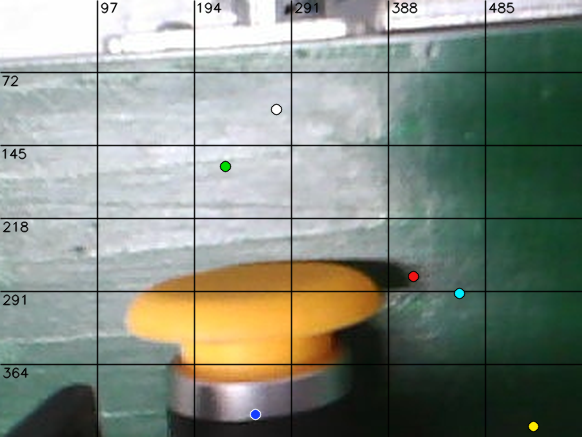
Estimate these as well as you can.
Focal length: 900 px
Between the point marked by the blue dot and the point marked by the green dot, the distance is five centimetres.
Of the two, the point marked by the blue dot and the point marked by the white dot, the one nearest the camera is the point marked by the blue dot.
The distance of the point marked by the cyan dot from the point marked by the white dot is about five centimetres.
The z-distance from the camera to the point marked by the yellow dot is sixteen centimetres.
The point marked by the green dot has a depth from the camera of seventeen centimetres.
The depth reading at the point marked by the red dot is sixteen centimetres.
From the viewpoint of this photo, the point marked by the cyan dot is sixteen centimetres away.
